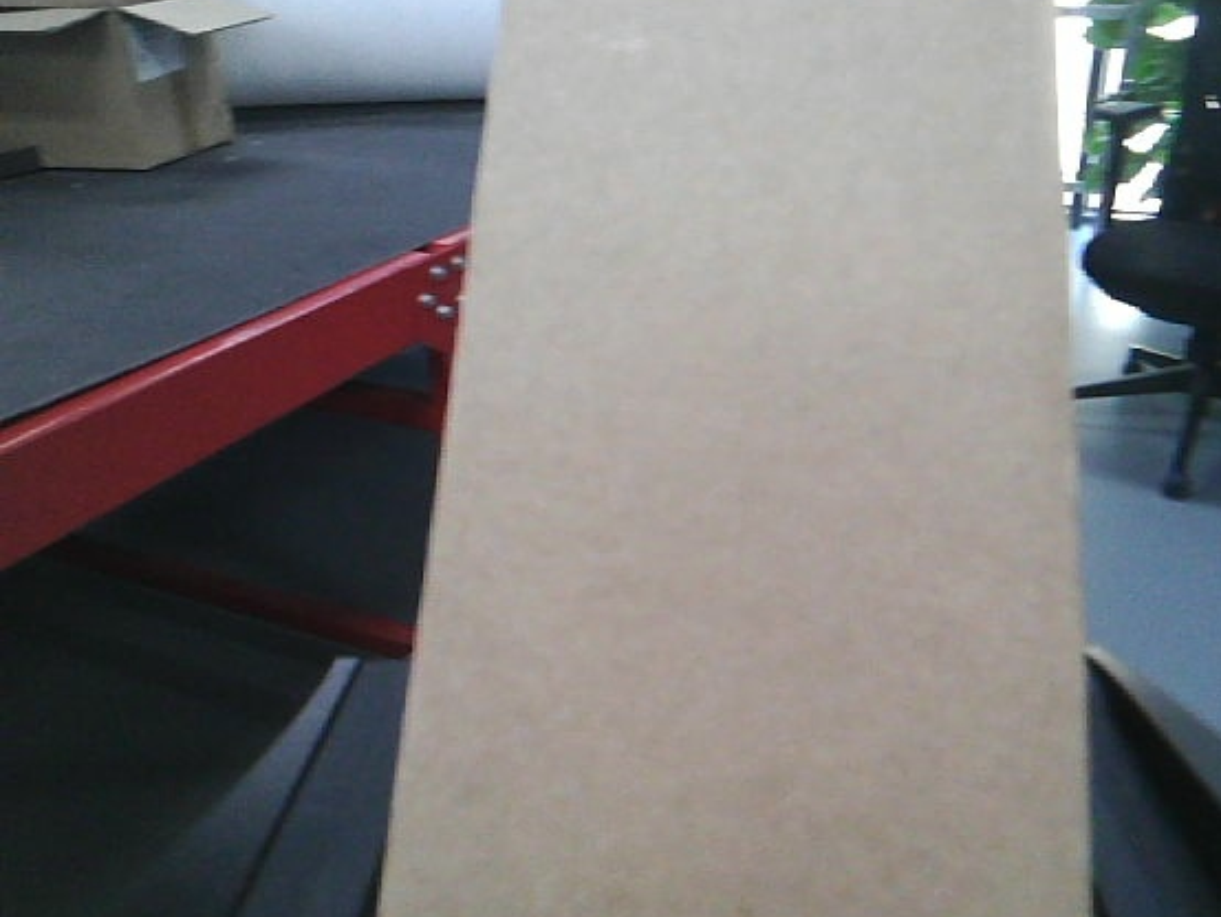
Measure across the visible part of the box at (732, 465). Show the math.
Physical span ~ 4.8 cm
Edge pixels: (441, 465), (1076, 465)
Apparent span = 1076 - 441 = 635 px
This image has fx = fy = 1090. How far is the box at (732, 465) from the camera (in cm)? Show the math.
Depth = focal length * physical span / apparent span = 1090 * 4.8 / 635 = 8.2 cm
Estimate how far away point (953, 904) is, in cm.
7.5
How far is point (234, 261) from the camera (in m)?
1.28
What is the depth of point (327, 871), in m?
0.08
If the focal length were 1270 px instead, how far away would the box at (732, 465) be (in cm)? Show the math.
Depth = focal length * physical span / apparent span = 1270 * 4.8 / 635 = 9.6 cm
